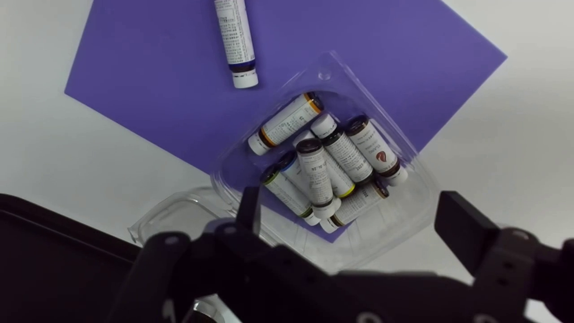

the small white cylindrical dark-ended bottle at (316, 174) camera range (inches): 11.7
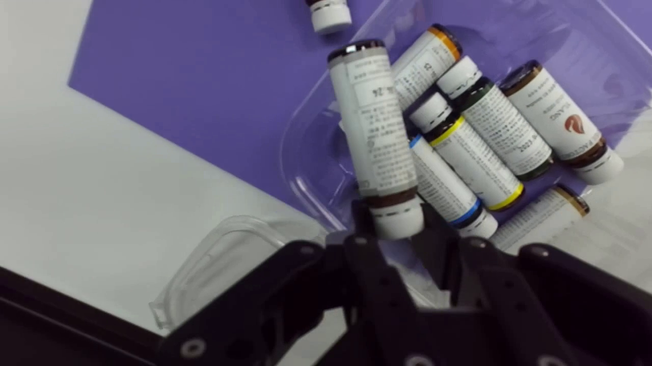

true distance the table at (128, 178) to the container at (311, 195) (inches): 5.2
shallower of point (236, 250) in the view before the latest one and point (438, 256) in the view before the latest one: point (236, 250) in the view before the latest one
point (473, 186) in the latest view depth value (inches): 8.5
